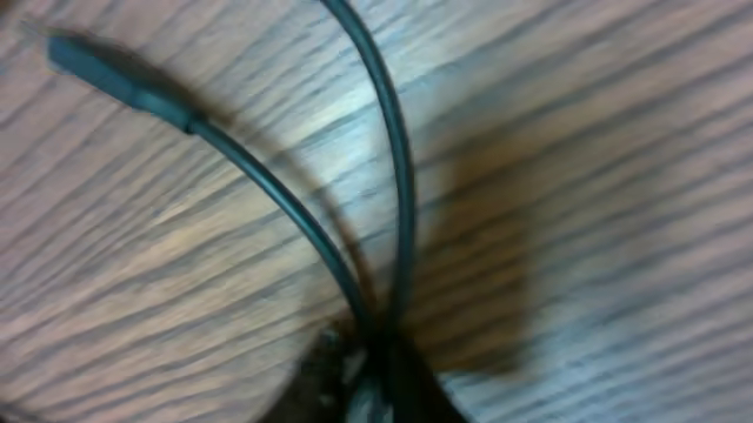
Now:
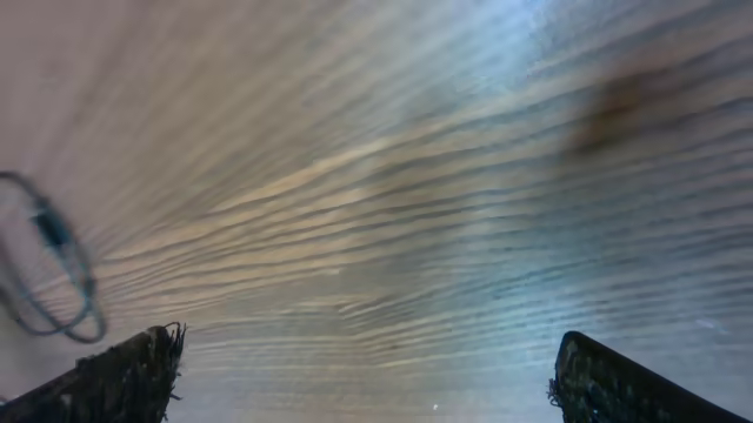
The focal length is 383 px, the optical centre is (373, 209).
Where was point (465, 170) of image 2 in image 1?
[131, 343]
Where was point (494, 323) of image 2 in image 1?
out of view
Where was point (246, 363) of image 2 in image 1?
out of view
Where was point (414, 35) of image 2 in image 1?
[32, 187]
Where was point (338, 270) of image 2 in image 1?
out of view
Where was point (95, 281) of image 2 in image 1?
out of view
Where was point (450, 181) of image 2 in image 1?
[118, 358]
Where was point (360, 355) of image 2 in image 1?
out of view
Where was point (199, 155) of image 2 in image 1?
out of view
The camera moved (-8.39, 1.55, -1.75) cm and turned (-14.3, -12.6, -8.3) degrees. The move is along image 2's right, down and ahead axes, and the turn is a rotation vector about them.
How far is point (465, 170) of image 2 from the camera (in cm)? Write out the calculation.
In image 1: (131, 343)
Lens distortion: small
Corrected for the turn = (131, 343) rotated by (14.3, 12.6, 8.3) degrees = (235, 209)
Parallax in x = 235 − 465 = -230 px
Pixels from centre = 235 − 373 = -138 px
Depth = (focal length × move right − pixels from centre × move ahead) / parallax = (383 × (-8.39) − (-138) × (-1.75)) / (-230) = (-3213.37 − 241.5) / (-230) = -3454.87 / (-230) = 15.0 cm
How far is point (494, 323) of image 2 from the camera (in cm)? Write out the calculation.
In image 1: out of view, so can't triangulate
Depth ≈ 16.8 cm
